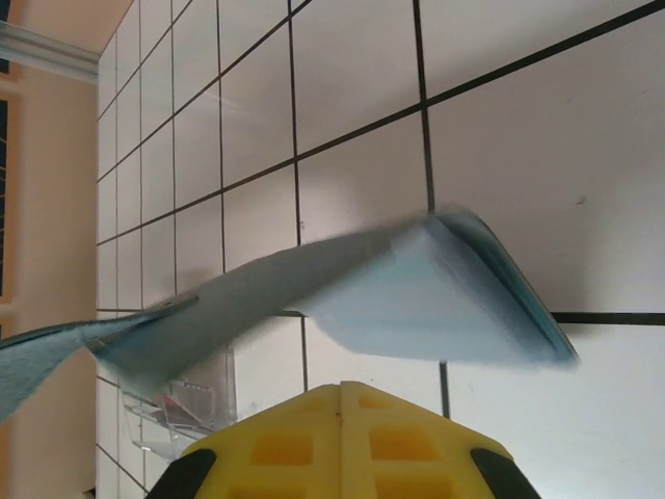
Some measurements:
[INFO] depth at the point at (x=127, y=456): 0.51 m
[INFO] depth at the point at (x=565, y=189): 0.15 m
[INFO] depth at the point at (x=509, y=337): 0.16 m
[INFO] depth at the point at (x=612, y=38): 0.14 m
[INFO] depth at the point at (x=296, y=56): 0.27 m
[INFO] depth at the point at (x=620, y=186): 0.14 m
